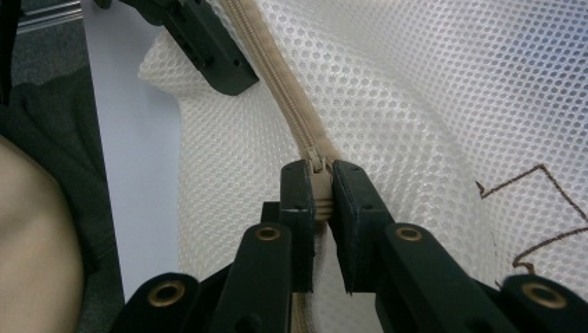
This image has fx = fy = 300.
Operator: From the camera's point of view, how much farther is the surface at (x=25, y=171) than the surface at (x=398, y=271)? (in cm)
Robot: 14.7
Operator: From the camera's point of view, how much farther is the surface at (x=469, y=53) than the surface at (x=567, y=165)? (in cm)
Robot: 2.9
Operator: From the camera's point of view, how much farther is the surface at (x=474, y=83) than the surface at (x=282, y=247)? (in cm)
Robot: 10.6
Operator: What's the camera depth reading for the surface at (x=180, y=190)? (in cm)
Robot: 16.1
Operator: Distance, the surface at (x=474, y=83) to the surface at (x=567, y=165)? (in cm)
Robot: 6.2
